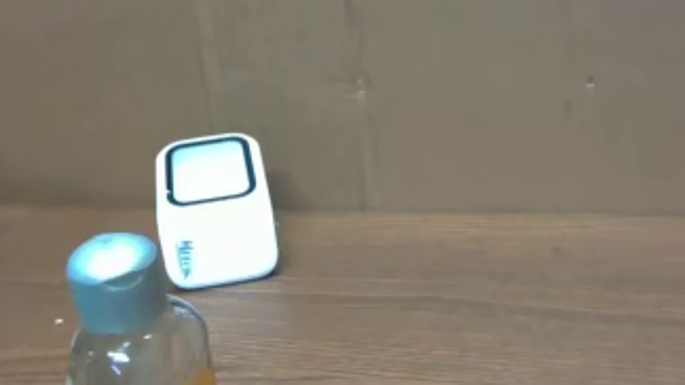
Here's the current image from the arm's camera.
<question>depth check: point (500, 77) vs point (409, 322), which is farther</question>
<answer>point (500, 77)</answer>
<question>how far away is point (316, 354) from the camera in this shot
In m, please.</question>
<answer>0.439</answer>
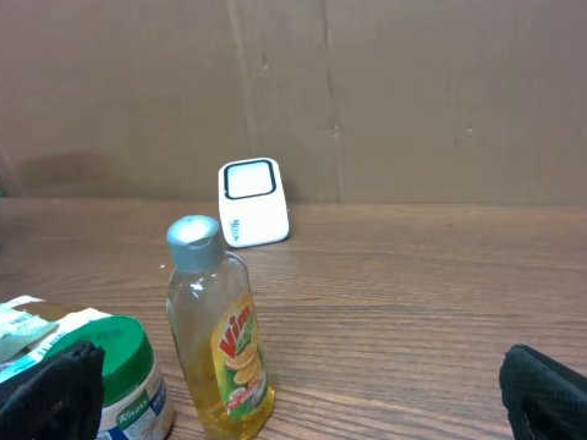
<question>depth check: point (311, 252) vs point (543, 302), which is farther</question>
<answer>point (311, 252)</answer>
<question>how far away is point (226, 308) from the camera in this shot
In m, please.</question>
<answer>0.244</answer>
